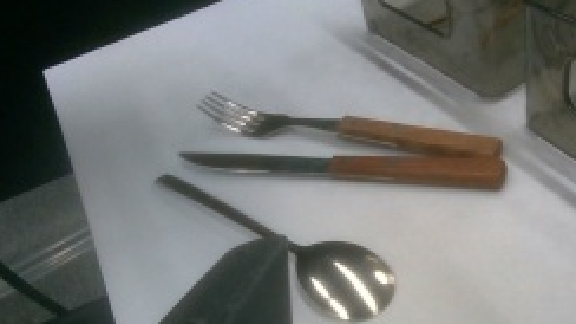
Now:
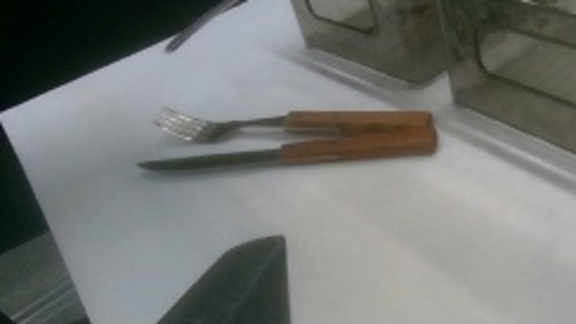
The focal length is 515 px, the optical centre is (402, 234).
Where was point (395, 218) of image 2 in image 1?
[450, 266]
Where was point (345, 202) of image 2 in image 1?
[397, 235]
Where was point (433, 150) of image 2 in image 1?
[499, 186]
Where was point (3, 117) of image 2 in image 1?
[48, 74]
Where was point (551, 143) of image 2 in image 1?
out of view
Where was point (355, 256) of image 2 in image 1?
[403, 306]
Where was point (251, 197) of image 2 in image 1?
[296, 212]
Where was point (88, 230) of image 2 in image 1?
[124, 224]
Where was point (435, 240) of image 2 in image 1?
[493, 301]
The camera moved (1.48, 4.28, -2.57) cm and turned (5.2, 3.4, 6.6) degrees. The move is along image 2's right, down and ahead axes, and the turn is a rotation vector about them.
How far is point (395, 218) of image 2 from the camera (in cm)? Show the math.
Same point in image 1: (450, 266)
Lens distortion: small
With the camera's turn undone = (450, 266) rotated by (-5.2, -3.4, -6.6) degrees = (426, 309)
Disparity in y = 309 − 218 = 91 px
Pixels from centre = 309 − 234 = 75 px
Depth = (focal length × move down − pixels from centre × move ahead) ÷ disparity = (515 × 4.28 − 75 × (-2.57)) ÷ 91 = (2204.2 − (-192.75)) ÷ 91 = 2396.95 ÷ 91 = 26.3 cm
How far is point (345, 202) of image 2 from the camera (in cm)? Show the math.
Same point in image 1: (397, 235)
Lens distortion: small
With the camera's turn undone = (397, 235) rotated by (-5.2, -3.4, -6.6) degrees = (369, 284)
Disparity in y = 284 − 202 = 82 px
Pixels from centre = 284 − 234 = 50 px
Depth = (focal length × move down − pixels from centre × move ahead) ÷ disparity = (515 × 4.28 − 50 × (-2.57)) ÷ 82 = (2204.2 − (-128.5)) ÷ 82 = 2332.7 ÷ 82 = 28.4 cm
